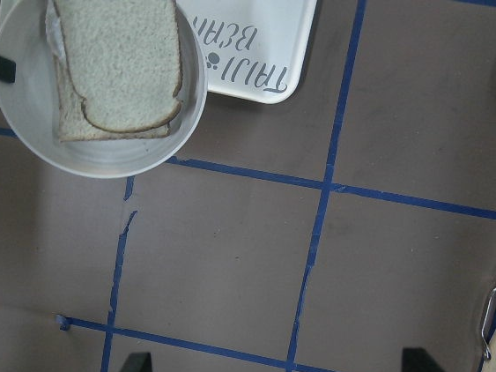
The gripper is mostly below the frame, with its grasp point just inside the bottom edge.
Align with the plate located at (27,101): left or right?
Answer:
Left.
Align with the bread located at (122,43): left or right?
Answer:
Left.
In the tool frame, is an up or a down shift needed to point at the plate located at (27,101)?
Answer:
Up.
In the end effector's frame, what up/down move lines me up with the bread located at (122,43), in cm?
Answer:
Up: 18.1 cm.
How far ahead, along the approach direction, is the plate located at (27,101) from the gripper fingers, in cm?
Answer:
23.7 cm.
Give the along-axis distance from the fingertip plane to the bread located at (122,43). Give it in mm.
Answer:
217 mm.
